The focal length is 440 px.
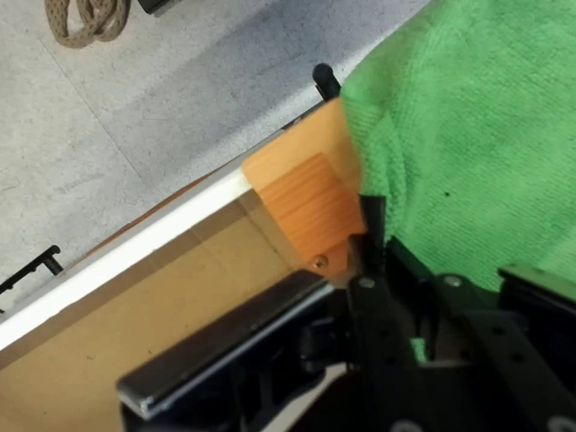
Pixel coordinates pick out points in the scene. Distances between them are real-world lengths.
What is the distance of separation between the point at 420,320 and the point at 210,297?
23.1 centimetres

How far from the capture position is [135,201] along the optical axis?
0.820m

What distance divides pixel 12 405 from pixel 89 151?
52.5 cm

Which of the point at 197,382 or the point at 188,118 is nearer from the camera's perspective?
the point at 197,382

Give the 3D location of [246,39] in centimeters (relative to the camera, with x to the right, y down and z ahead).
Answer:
(-6.6, -28.4, 71.2)

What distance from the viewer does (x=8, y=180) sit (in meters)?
0.832

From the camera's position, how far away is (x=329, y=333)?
12.1 cm

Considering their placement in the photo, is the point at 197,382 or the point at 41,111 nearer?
the point at 197,382

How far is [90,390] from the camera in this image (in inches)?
14.37

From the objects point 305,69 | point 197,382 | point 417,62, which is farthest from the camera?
point 305,69

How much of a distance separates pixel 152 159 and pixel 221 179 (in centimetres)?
60.8

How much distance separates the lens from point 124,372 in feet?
1.177

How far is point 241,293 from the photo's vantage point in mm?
329

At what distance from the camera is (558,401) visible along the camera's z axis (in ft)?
0.237

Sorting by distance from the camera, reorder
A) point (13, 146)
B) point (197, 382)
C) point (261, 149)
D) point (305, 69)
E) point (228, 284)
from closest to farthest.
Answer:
point (197, 382)
point (261, 149)
point (228, 284)
point (305, 69)
point (13, 146)

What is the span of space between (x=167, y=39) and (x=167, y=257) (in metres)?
0.529

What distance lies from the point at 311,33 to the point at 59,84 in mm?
441

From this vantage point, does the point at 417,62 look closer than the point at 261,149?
Yes

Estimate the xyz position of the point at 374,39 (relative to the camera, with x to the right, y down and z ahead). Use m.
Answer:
(0.134, -0.274, 0.680)

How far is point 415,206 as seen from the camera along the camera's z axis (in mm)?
145

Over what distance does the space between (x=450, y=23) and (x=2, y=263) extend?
974 millimetres

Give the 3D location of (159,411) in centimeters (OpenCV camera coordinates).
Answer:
(-2.3, 3.6, 8.1)

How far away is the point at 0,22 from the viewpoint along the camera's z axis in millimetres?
755
